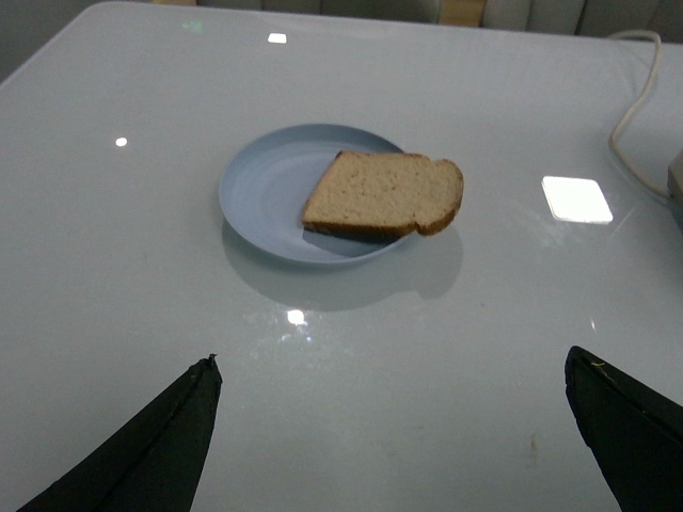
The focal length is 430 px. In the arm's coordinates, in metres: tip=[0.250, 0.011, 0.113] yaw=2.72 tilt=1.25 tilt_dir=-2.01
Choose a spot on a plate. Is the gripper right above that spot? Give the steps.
Plate: pixel (261, 196)
Spot straight below the gripper: below the picture
Error right in the picture ≈ -0.073 m
Error up in the picture ≈ 0.275 m
Picture right, in the arm's axes = (cos(yaw), sin(yaw)) = (cos(2.72), sin(2.72)) = (-0.912, 0.409)
Picture up, in the arm's axes = (-sin(yaw), cos(yaw)) = (-0.409, -0.912)
Move = error right × picture right + error up × picture up = -0.073 × (-0.912, 0.409) + 0.275 × (-0.409, -0.912) = (-0.046, -0.281) m
New position = tip + move = (0.250, 0.011) + (-0.046, -0.281) = (0.204, -0.270) m
Distance to move = √((-0.046)² + (-0.281)²) = 0.285 m
Lined up (within 0.02 m)? 0.285 ≥ 0.02, so no
